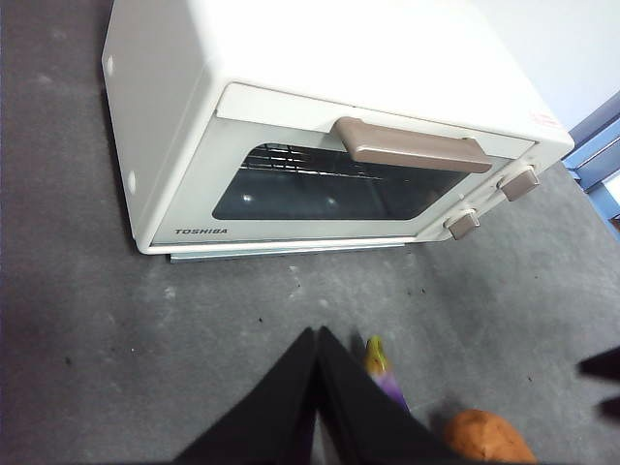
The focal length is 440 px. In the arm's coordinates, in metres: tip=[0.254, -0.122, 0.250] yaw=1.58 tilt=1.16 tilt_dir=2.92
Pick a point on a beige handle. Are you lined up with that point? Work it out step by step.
Beige handle: at (369, 142)
Spot straight below the gripper: below the image
Gap right in the image ~ 0.045 m
Gap up in the image ~ 0.152 m
Image right, in the arm's axes = (cos(yaw), sin(yaw)) = (cos(1.58), sin(1.58)) = (-0.009, 1.000)
Image up, in the arm's axes = (-sin(yaw), cos(yaw)) = (-1.000, -0.009)
Move = gap right * image right + gap up * image up = 0.045 * (-0.009, 1.000) + 0.152 * (-1.000, -0.009) = (-0.152, 0.044) m
Target = tip + move = (0.254, -0.122) + (-0.152, 0.044) = (0.102, -0.078) m
Distance to move = sqrt((-0.152)**2 + 0.044**2) = 0.158 m
Lined up (within 0.02 m)? 0.158 >= 0.02, so no
